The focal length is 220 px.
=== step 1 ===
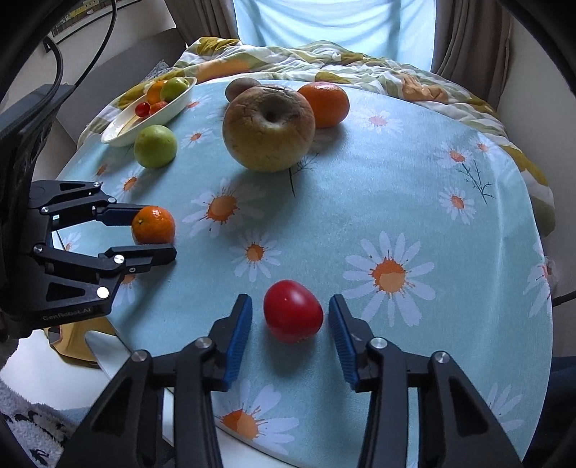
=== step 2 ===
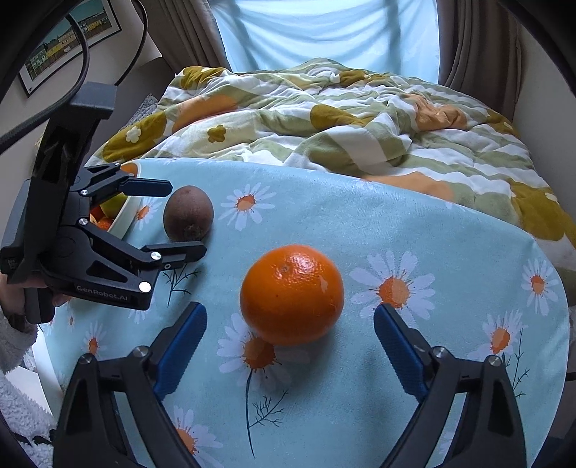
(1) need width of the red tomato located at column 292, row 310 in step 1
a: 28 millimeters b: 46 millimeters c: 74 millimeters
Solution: a
